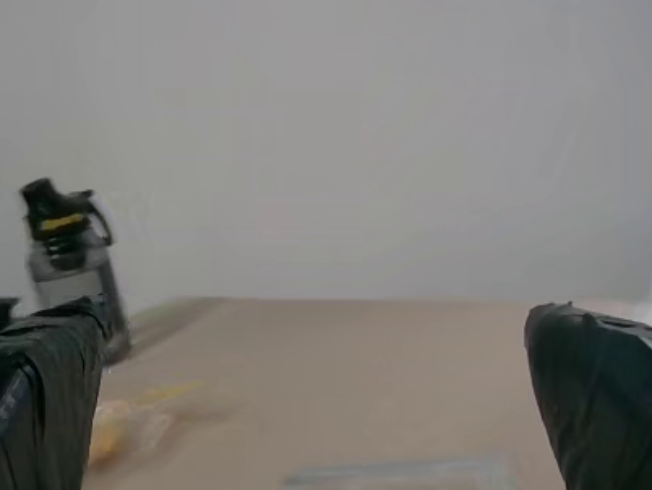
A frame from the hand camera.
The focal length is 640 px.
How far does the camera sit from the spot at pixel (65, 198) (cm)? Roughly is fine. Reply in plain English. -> The spot at pixel (65, 198) has a depth from the camera of 62 cm.
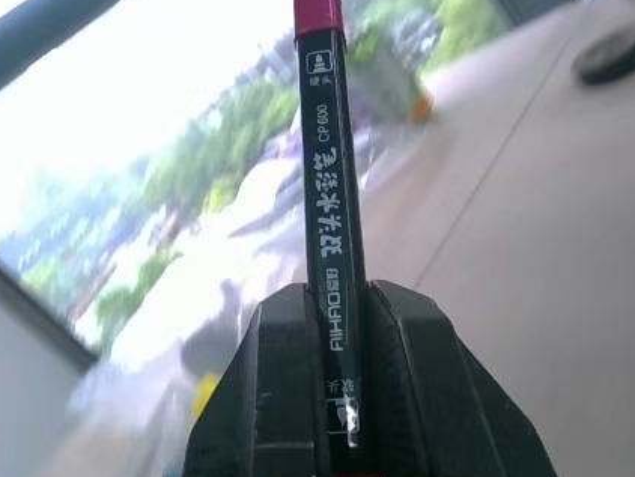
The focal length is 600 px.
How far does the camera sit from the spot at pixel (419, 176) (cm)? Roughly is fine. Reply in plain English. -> The spot at pixel (419, 176) has a depth from the camera of 50 cm.
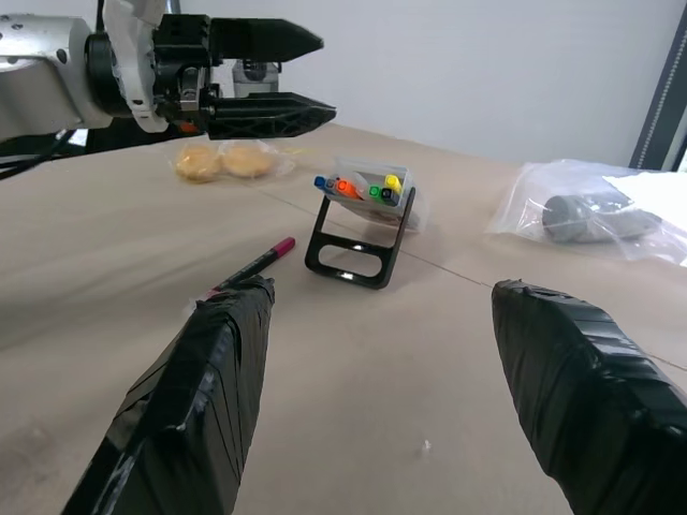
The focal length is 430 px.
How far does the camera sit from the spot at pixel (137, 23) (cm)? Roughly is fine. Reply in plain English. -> The spot at pixel (137, 23) has a depth from the camera of 22 cm.
